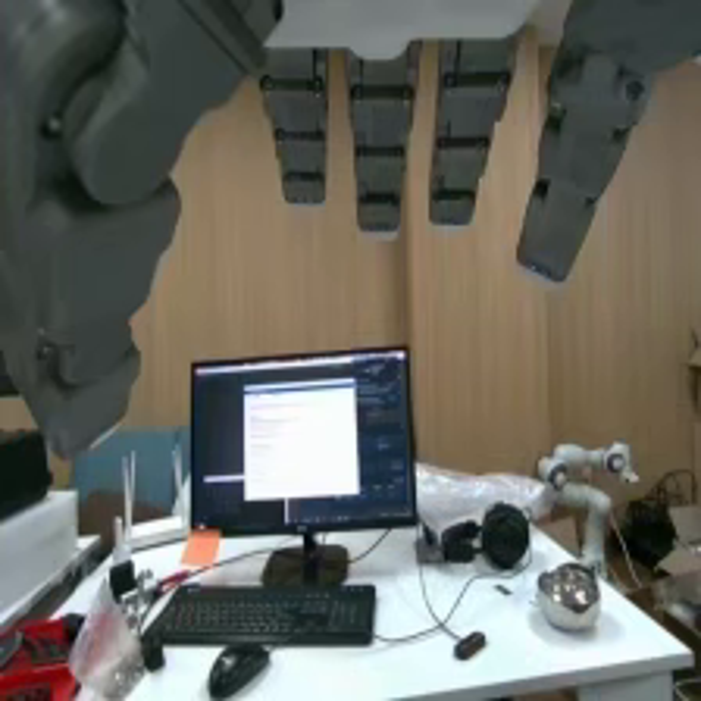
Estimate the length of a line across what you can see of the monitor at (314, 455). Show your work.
True size ≈ 52.7 cm
Opposite edges: (192, 462), (411, 450)
Apparent size = √((411 - 192)² + (462 - 450)²) = 219 px
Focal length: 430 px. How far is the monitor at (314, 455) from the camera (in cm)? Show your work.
Distance = focal length · true size / apparent size = 430 · 52.7 / 219 = 103.5 cm
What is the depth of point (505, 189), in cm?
272.4
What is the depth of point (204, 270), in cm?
269.3
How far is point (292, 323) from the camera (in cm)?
272.7
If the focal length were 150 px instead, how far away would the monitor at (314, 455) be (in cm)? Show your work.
Distance = focal length · true size / apparent size = 150 · 52.7 / 219 = 36.1 cm
